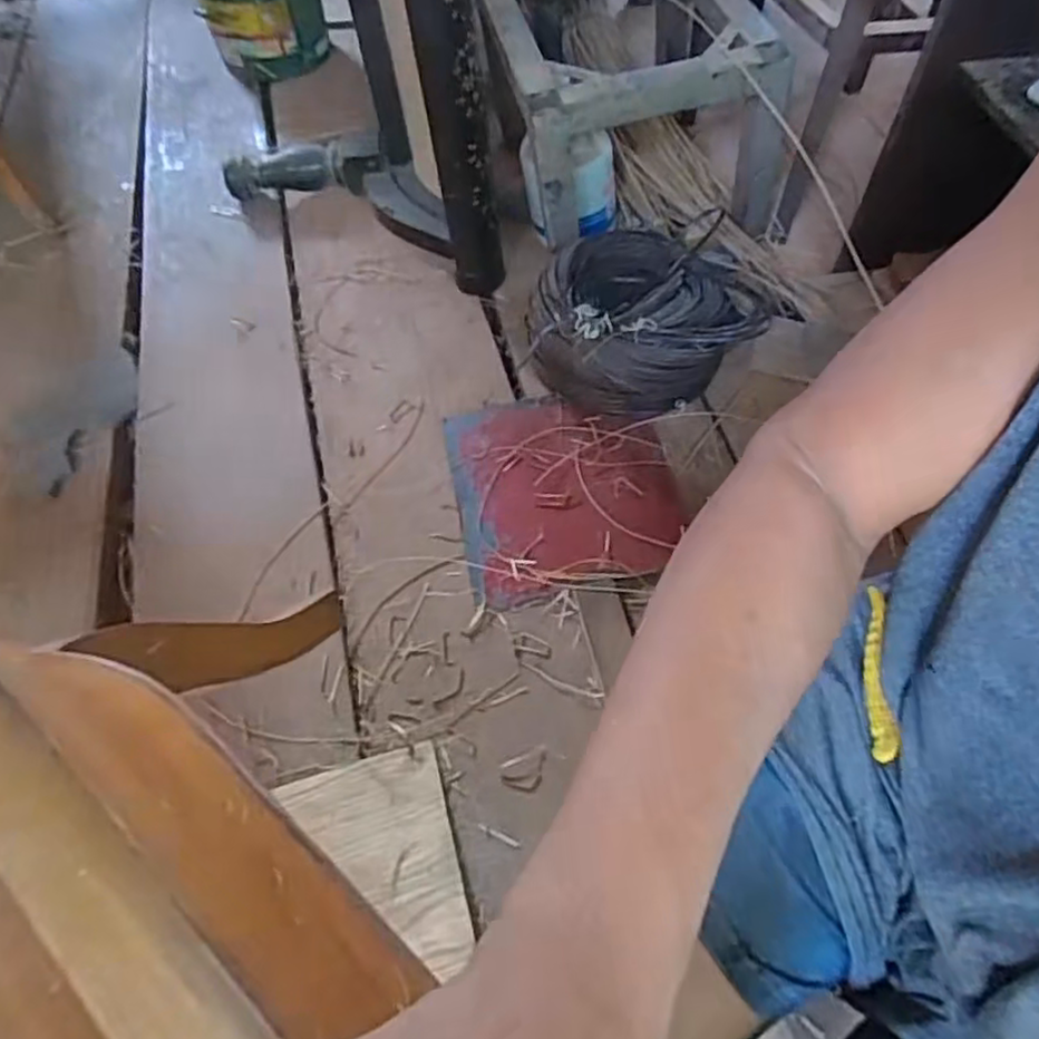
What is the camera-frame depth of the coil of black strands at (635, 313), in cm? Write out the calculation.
Edges: (528, 314), (773, 314)
Real size parallel to the image plane ≈ 37.7 cm
Size in pixels = 773 − 528 = 245 px
Focal length ≈ 750 px
Distance from the camera = focal length × real size ÷ size in pixels = 750 × 37.7 ÷ 245 = 115.4 cm
